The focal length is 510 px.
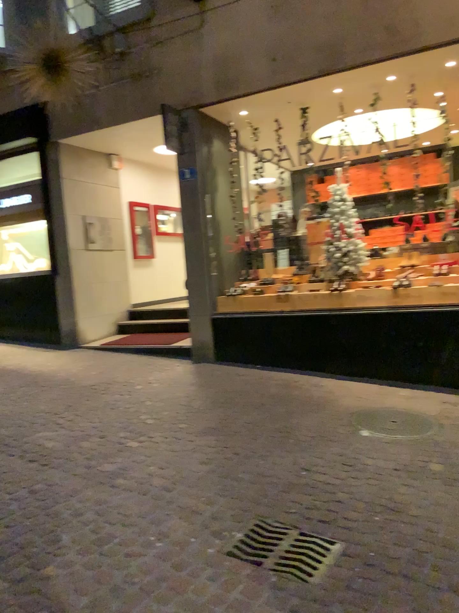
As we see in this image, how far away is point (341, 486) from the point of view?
10.0ft

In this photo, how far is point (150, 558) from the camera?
2.37 m

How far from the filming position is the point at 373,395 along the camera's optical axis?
4.95m

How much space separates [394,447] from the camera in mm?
3621

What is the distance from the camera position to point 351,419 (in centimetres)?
423

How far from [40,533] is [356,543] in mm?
1577

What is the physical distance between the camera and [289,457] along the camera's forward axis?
11.4ft

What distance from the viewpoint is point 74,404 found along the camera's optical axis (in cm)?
462

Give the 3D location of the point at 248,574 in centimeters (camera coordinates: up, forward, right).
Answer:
(-123, 228, 9)

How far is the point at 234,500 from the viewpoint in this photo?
2.92 m

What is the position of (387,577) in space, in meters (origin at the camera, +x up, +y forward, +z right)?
(-1.23, 2.25, 0.71)

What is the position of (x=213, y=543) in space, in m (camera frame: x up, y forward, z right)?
(-1.20, 2.51, -0.08)

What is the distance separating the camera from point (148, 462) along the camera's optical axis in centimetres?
342

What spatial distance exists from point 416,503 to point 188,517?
50.3 inches

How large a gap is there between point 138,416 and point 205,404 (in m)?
0.65
